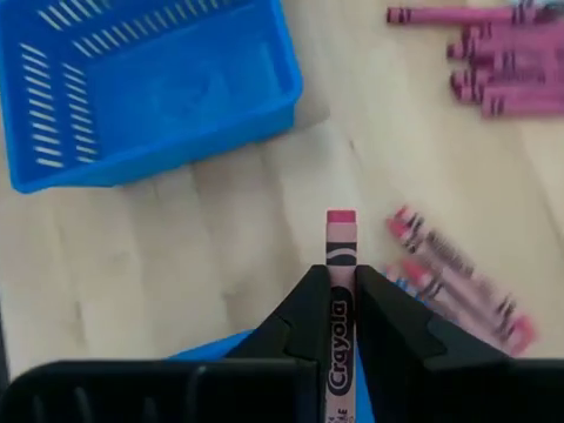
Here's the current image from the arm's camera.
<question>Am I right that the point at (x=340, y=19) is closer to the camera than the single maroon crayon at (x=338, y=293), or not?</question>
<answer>nope</answer>
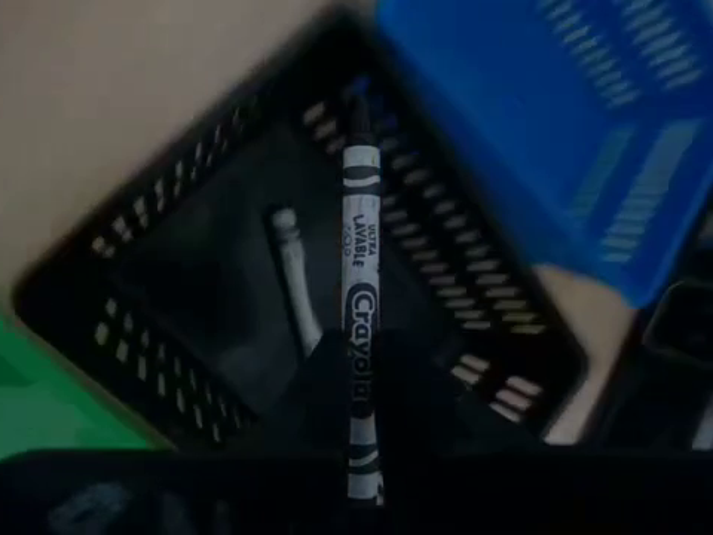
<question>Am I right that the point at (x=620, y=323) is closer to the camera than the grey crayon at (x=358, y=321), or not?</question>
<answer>nope</answer>
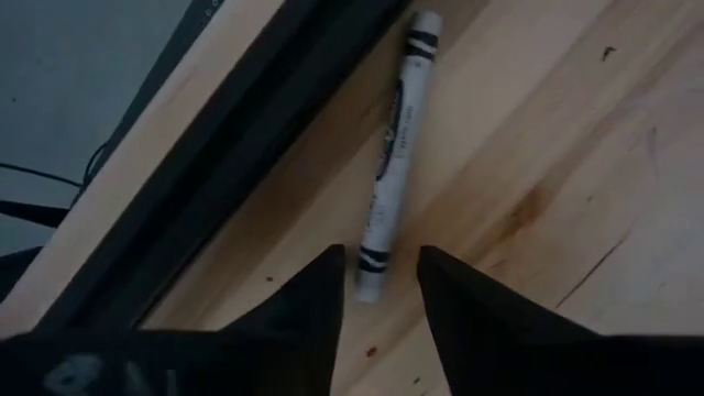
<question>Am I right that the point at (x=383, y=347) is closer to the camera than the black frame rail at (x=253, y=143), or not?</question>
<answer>nope</answer>
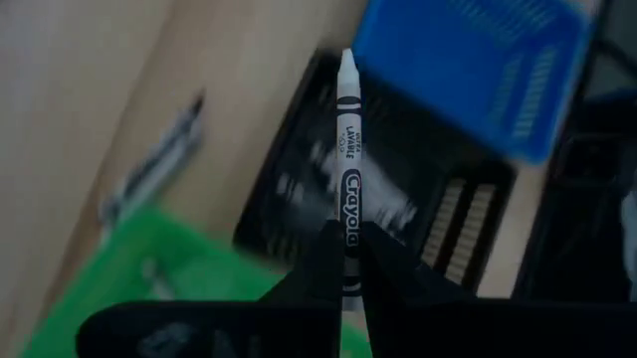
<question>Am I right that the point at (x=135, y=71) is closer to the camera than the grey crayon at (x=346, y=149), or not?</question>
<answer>nope</answer>
